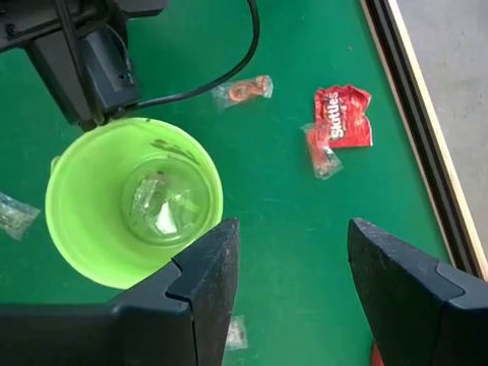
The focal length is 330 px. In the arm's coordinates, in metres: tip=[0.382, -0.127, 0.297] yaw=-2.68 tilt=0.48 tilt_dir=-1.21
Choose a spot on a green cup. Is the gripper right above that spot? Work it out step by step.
Green cup: at (137, 146)
Spot straight below the gripper: (266, 225)
Error right in the image ~ -0.137 m
Error up in the image ~ 0.081 m
Image right, in the arm's axes = (cos(yaw), sin(yaw)) = (cos(-2.68), sin(-2.68)) = (-0.895, -0.445)
Image up, in the arm's axes = (-sin(yaw), cos(yaw)) = (0.445, -0.895)
Move = error right * image right + error up * image up = -0.137 * (-0.895, -0.445) + 0.081 * (0.445, -0.895) = (0.159, -0.012) m
New position = tip + move = (0.382, -0.127) + (0.159, -0.012) = (0.541, -0.139) m
Length of the move = sqrt(0.159**2 + (-0.012)**2) = 0.159 m
Lined up (within 0.02 m)? 0.159 >= 0.02, so no
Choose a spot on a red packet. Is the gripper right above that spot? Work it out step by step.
Red packet: at (341, 101)
Spot straight below the gripper: (266, 225)
Error right in the image ~ 0.092 m
Error up in the image ~ 0.153 m
Image right, in the arm's axes = (cos(yaw), sin(yaw)) = (cos(-2.68), sin(-2.68)) = (-0.895, -0.445)
Image up, in the arm's axes = (-sin(yaw), cos(yaw)) = (0.445, -0.895)
Move = error right * image right + error up * image up = 0.092 * (-0.895, -0.445) + 0.153 * (0.445, -0.895) = (-0.014, -0.178) m
New position = tip + move = (0.382, -0.127) + (-0.014, -0.178) = (0.368, -0.305) m
Length of the move = sqrt((-0.014)**2 + (-0.178)**2) = 0.179 m
Lined up (within 0.02 m)? 0.179 >= 0.02, so no
